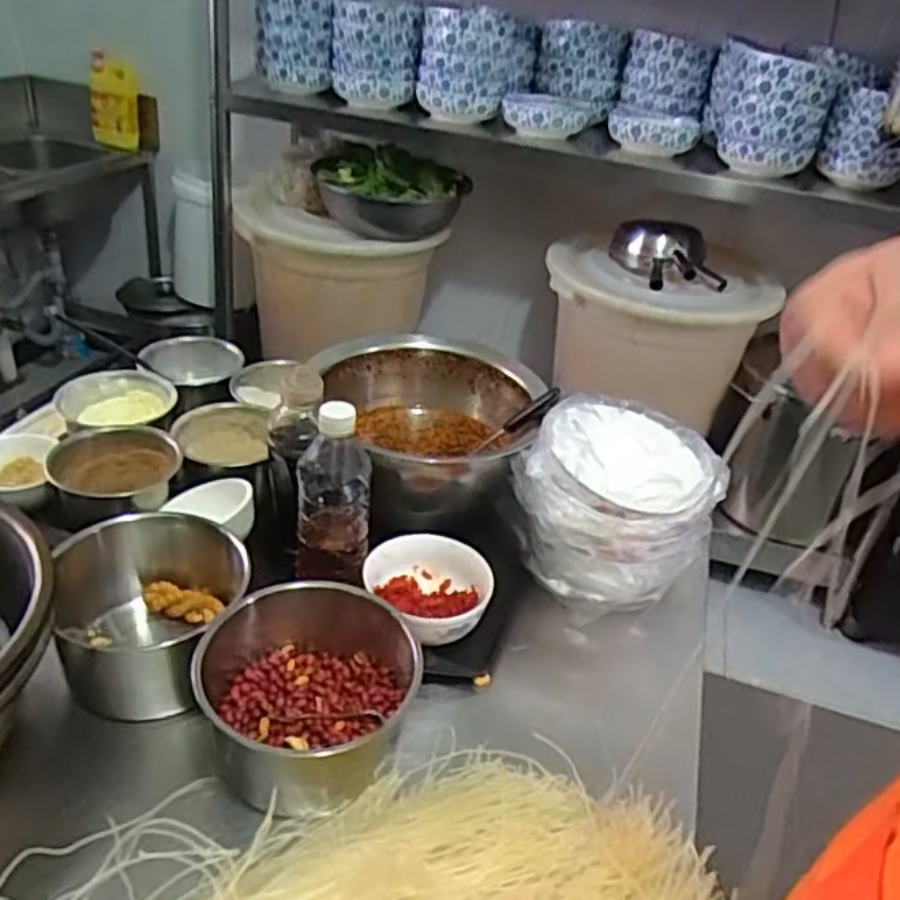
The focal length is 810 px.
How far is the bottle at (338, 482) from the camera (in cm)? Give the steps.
Edge pixels: (332, 401), (332, 580)
Physical size ≈ 17.0 cm
Size in the image = 580 - 401 = 179 px
Distance = focal length × physical size / size in the image = 810 × 17.0 / 179 = 76.9 cm
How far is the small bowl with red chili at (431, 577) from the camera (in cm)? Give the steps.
Edge pixels: (362, 581), (494, 581)
Physical size ≈ 13.1 cm
Size in the image = 494 - 362 = 132 px
Distance = focal length × physical size / size in the image = 810 × 13.1 / 132 = 80.4 cm
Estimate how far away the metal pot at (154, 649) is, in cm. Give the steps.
Edge pixels: (149, 512), (149, 722)
Physical size ≈ 19.1 cm
Size in the image = 722 - 512 = 210 px
Distance = focal length × physical size / size in the image = 810 × 19.1 / 210 = 73.7 cm
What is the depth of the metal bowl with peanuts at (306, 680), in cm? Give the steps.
Edge pixels: (190, 670), (422, 670)
Physical size ≈ 19.1 cm
Size in the image = 422 - 190 = 232 px
Distance = focal length × physical size / size in the image = 810 × 19.1 / 232 = 66.7 cm
